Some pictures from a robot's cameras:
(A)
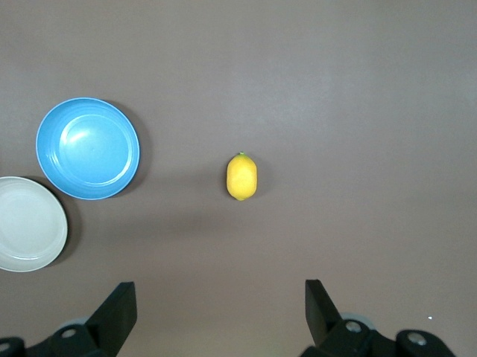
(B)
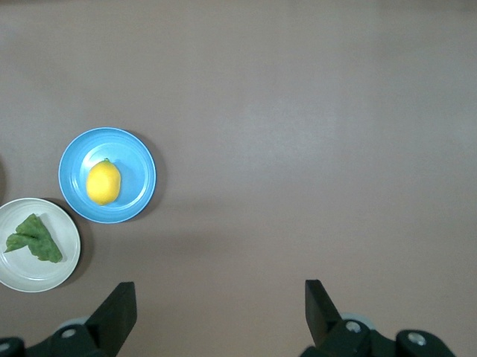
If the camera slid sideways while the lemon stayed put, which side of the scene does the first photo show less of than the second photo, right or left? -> Right
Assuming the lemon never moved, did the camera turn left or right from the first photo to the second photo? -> Right
